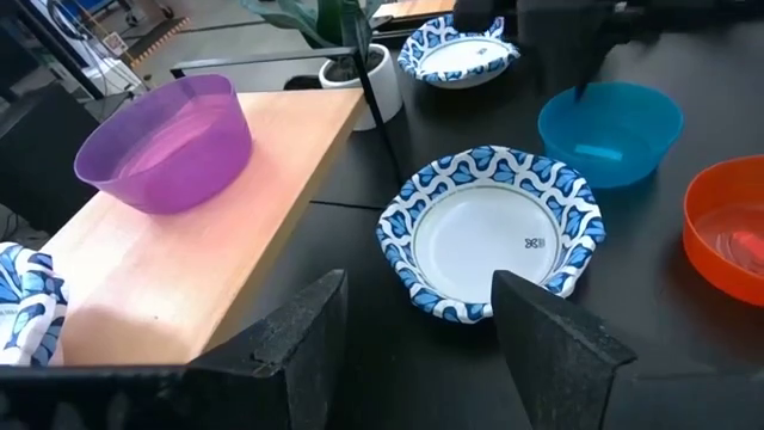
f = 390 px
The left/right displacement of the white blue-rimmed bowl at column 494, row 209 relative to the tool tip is 4 inches to the right.
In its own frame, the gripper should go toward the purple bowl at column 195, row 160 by 5 inches to the left and 0 inches up.
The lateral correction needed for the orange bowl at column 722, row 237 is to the right.
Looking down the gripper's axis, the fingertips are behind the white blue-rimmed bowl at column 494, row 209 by 10 inches.
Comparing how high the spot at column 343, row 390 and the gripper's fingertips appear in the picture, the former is lower.
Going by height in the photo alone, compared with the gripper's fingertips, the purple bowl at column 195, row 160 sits higher.
